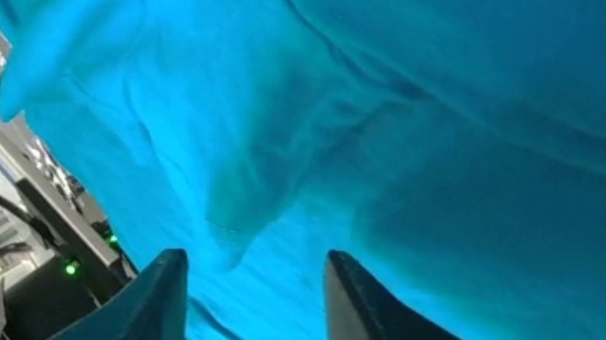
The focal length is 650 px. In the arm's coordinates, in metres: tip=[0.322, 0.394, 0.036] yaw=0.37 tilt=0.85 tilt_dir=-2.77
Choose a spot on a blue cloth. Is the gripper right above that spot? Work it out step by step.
Blue cloth: at (442, 27)
Spot straight below the gripper: (315, 215)
Error right in the image ≈ 0.023 m
Error up in the image ≈ 0.070 m
Image right, in the arm's axes = (cos(yaw), sin(yaw)) = (cos(0.37), sin(0.37)) = (0.932, 0.362)
Image up, in the arm's axes = (-sin(yaw), cos(yaw)) = (-0.362, 0.932)
Move = error right × image right + error up × image up = 0.023 × (0.932, 0.362) + 0.070 × (-0.362, 0.932) = (-0.004, 0.074) m
Target = tip + move = (0.322, 0.394) + (-0.004, 0.074) = (0.318, 0.468) m
Distance to move = √((-0.004)² + 0.074²) = 0.074 m
Lined up (within 0.02 m)? 0.074 ≥ 0.02, so no
